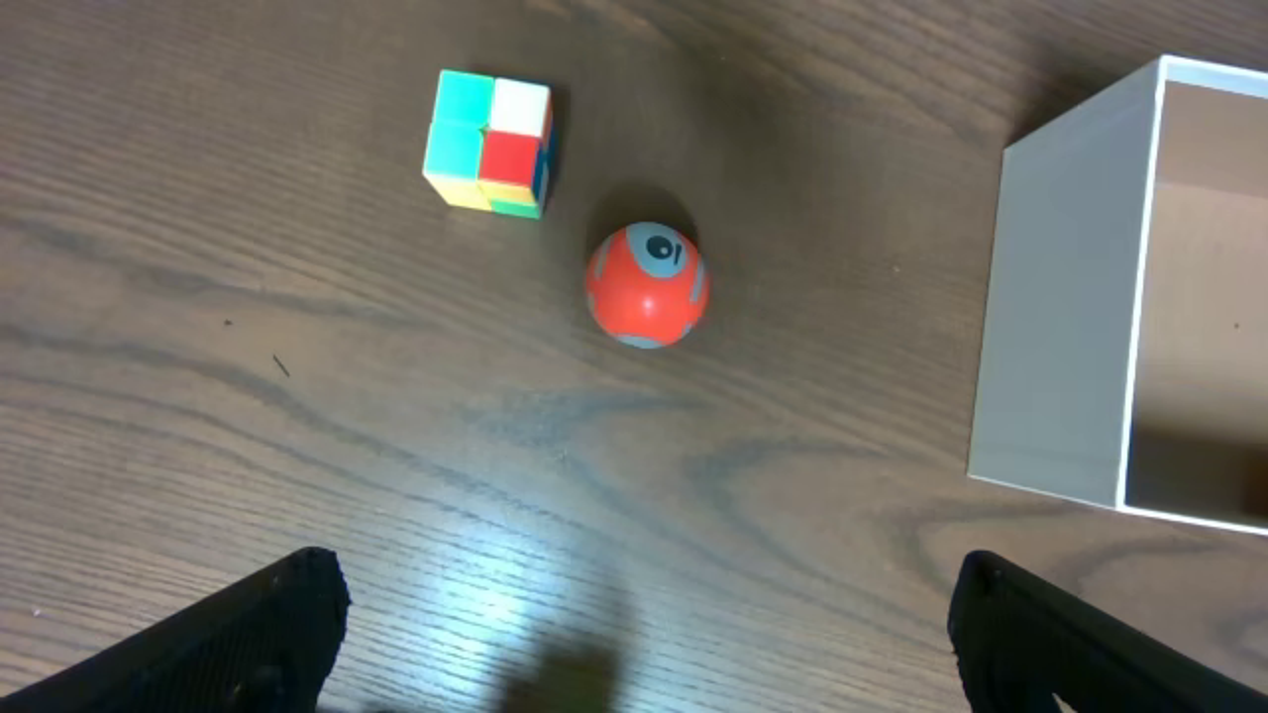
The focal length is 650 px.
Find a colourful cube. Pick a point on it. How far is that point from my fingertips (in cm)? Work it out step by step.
Where the fingertips would meet: at (632, 584), depth ≈ 9.5 cm
Colourful cube: at (490, 137), depth ≈ 28.8 cm
Ahead = object depth - fingertip depth = 28.8 - 9.5 = 19.3 cm
Right of the fingertips ≈ -6.5 cm
Down from the fingertips ≈ -13.2 cm
Distance = √(ahead² + right² + down²) = √(19.3² + (-6.5)² + (-13.2)²) = 24.3 cm
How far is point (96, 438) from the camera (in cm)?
31.6
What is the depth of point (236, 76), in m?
0.330
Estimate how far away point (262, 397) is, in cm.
32.3
